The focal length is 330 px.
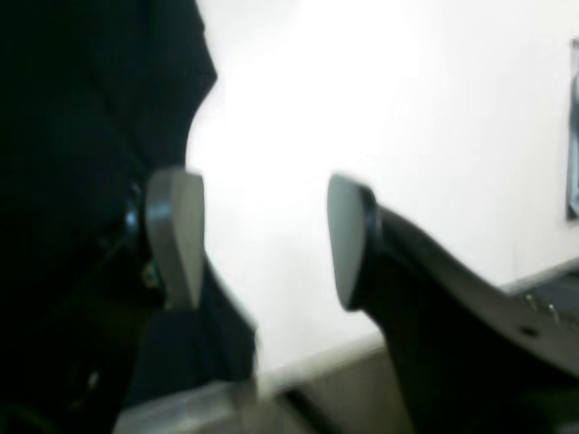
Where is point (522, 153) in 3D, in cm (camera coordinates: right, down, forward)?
(27.1, -7.4, 40.5)

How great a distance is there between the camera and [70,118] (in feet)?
0.499

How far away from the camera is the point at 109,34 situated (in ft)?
0.517

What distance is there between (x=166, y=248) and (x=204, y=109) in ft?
0.434

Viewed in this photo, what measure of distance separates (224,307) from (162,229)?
14.2 centimetres

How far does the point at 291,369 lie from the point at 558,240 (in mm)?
448

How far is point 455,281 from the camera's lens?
66 millimetres

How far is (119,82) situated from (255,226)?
0.369 ft

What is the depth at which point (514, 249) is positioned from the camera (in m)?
0.414

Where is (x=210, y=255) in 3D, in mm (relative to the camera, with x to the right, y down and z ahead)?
(-49, 24, 201)

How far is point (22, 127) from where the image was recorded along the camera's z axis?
142mm

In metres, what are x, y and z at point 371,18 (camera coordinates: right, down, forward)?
(0.062, -0.150, 0.256)

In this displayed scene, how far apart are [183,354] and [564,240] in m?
0.548

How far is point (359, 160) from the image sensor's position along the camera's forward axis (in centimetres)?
26.2

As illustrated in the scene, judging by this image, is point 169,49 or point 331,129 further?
point 331,129

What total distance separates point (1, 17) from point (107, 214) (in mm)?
97

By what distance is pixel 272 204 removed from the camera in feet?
0.728

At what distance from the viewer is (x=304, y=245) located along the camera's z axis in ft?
0.786

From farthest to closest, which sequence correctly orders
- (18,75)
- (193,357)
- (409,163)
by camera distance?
(409,163), (193,357), (18,75)

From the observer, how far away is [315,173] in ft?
0.784

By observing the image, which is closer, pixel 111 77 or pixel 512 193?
pixel 111 77

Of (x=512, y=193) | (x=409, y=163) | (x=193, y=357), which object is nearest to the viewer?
(x=193, y=357)
